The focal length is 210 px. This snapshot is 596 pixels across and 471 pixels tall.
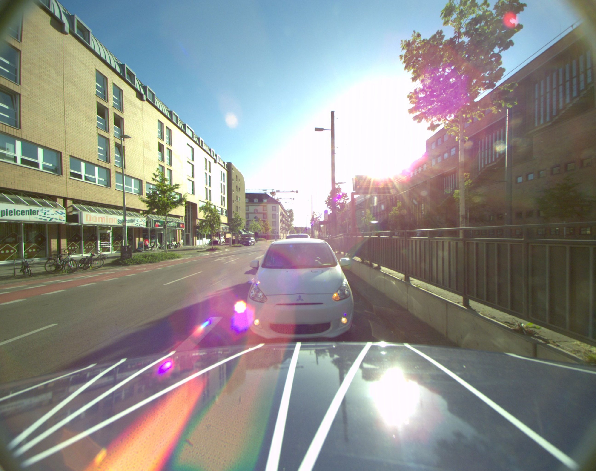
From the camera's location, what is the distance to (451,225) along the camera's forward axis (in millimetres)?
38126

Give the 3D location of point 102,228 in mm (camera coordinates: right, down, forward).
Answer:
(-18321, -823, 19507)

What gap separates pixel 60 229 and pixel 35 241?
1.59 m

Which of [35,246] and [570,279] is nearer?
[570,279]

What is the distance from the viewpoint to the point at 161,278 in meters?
9.24

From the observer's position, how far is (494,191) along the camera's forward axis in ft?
95.1

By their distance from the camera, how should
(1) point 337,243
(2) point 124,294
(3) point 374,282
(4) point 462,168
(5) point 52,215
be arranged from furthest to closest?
1. (5) point 52,215
2. (1) point 337,243
3. (2) point 124,294
4. (3) point 374,282
5. (4) point 462,168

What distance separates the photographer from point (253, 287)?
10.6ft

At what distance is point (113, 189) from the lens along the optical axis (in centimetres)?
1950

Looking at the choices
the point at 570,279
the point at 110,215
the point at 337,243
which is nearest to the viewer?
the point at 570,279

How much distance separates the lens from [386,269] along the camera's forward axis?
4.86 metres

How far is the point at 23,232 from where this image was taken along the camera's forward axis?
13.8m

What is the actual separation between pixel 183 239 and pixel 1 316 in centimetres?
3085

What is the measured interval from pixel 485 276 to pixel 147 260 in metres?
18.3

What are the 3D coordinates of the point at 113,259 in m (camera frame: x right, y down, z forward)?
(-15.28, 1.77, 17.22)

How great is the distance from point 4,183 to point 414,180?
193 feet

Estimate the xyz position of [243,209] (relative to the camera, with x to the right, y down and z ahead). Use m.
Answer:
(-16.42, -8.29, 61.75)

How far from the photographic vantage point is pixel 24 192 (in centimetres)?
1331

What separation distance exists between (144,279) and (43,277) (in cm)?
566

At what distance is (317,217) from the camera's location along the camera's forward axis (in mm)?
36920

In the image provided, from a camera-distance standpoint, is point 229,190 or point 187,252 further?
point 229,190

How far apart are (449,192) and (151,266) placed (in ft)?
155

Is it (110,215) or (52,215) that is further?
(110,215)
